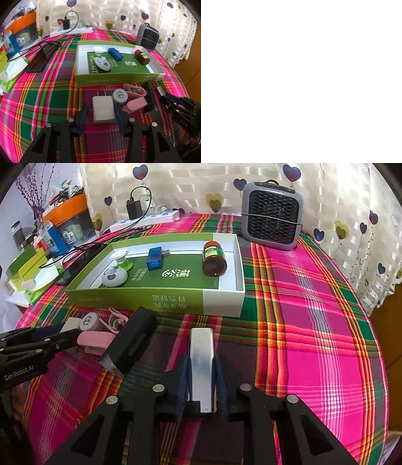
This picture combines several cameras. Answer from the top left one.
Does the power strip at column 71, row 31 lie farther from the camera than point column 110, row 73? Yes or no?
yes
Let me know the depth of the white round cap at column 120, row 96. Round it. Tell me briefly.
It's about 13 cm away.
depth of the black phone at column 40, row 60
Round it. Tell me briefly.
Its depth is about 17 cm.
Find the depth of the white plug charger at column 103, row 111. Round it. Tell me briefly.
Roughly 11 cm.
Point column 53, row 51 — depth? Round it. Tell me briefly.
Its depth is about 21 cm.
